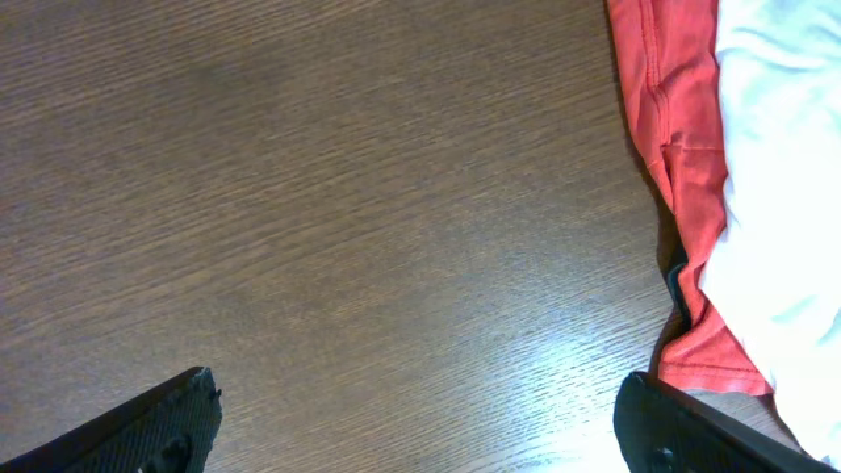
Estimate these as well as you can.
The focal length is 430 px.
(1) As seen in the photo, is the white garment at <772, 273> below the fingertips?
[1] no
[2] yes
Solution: 1
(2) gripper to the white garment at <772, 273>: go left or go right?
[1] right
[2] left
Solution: 1
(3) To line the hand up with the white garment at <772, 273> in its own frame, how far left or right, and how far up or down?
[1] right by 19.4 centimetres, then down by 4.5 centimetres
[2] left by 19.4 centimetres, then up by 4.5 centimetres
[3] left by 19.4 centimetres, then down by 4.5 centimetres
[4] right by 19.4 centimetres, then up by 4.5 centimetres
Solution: 1
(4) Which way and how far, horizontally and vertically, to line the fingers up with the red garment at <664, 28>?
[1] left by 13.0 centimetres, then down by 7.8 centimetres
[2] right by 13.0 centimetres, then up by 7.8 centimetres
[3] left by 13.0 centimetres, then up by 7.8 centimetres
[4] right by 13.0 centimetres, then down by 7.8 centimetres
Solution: 2
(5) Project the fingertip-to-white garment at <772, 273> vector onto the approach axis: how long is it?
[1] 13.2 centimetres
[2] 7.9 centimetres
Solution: 1
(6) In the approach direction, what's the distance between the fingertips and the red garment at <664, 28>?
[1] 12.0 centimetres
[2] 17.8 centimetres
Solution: 2
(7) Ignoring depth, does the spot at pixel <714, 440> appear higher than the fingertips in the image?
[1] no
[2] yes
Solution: 1
